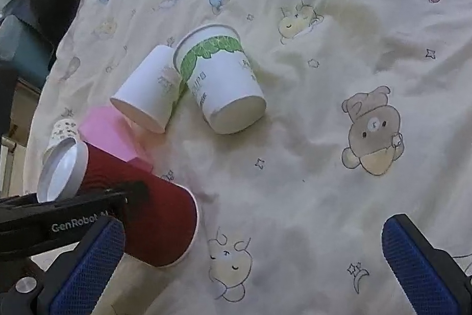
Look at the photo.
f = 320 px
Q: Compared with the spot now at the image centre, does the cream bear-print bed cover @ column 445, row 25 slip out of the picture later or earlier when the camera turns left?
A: earlier
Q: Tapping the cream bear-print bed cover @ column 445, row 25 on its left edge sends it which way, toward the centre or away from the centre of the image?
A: away from the centre
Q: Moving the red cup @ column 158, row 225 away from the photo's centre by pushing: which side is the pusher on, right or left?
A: right
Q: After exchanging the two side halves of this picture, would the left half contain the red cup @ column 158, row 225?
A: no
